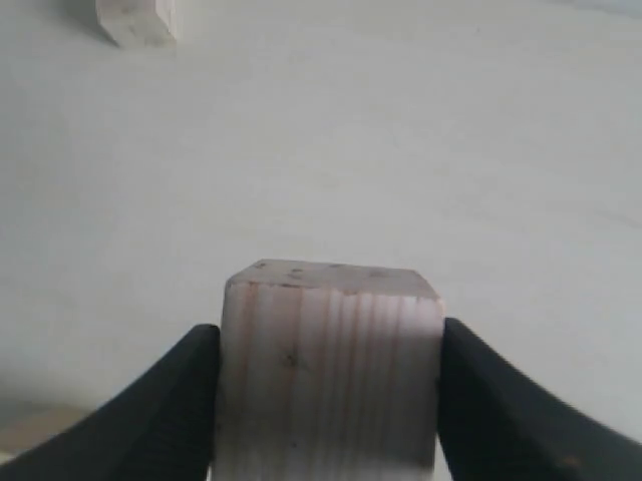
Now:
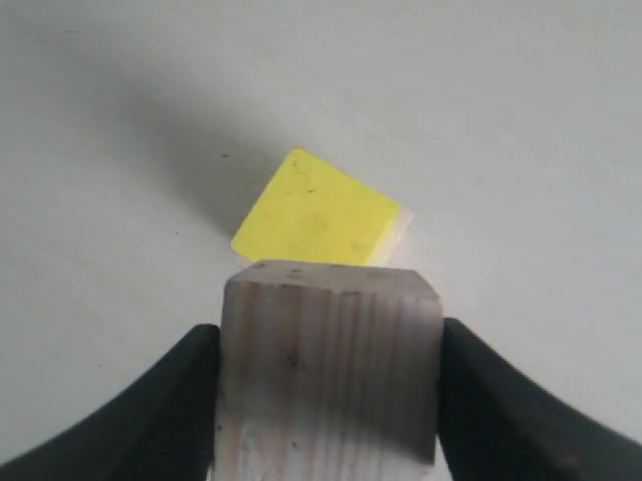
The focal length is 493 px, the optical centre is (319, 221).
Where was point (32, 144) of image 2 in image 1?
out of view
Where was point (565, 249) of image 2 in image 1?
hidden
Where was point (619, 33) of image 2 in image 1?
[328, 135]
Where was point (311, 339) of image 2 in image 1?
moved
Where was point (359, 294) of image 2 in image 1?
moved
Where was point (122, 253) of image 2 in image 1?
out of view
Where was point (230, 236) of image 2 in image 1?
out of view
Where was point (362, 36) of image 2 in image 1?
[54, 227]
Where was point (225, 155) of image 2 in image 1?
out of view
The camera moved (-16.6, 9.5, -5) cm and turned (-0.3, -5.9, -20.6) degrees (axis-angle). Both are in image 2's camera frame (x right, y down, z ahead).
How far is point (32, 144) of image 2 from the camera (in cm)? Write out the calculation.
Match in image 1: out of view, so can't triangulate
Depth: about 41.3 cm
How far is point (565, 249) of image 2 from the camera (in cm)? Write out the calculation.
Match in image 1: hidden, so can't triangulate
Depth: about 35.5 cm
